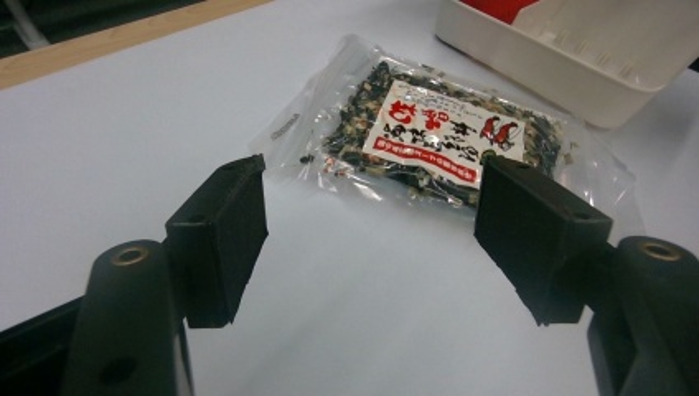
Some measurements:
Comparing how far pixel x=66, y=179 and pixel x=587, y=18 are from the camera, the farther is pixel x=587, y=18.
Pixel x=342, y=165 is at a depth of 0.25 m.
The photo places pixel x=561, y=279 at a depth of 0.08 m.
